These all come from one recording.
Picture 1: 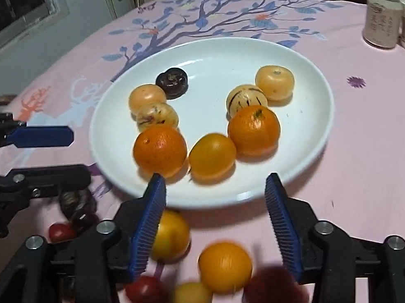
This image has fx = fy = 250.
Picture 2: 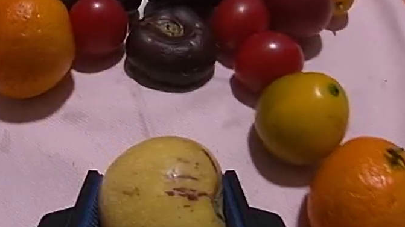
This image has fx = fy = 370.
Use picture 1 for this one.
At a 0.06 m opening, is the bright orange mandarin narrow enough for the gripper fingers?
Yes
